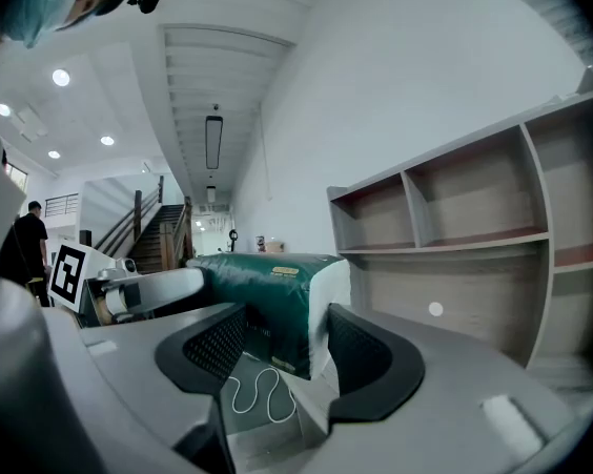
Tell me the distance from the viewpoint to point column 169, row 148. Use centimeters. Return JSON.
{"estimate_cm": 175.8}

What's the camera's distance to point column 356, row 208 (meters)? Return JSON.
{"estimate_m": 0.671}

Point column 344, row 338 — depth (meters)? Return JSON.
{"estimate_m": 0.088}

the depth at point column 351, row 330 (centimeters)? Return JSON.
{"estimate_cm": 8.2}

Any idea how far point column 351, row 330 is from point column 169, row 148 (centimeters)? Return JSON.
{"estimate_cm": 289.5}

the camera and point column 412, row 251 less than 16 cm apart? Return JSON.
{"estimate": false}

